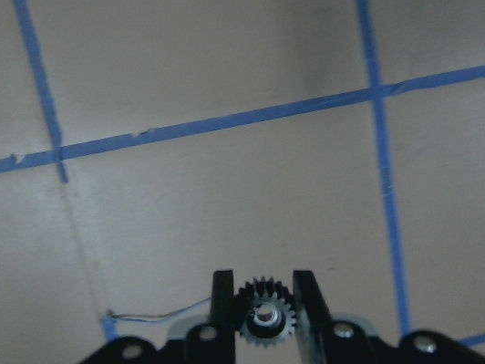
* **distance, fingertips to the bearing gear (millimetres):** 11
